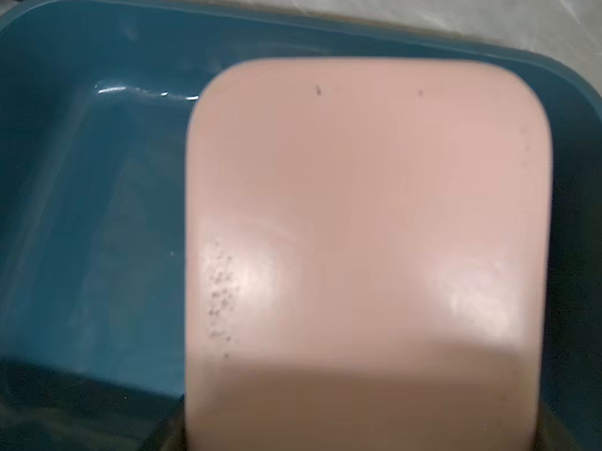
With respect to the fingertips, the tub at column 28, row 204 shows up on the left side of the frame.
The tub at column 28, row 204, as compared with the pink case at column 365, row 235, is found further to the left in the image.
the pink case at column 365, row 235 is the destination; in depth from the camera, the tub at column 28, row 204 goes closer
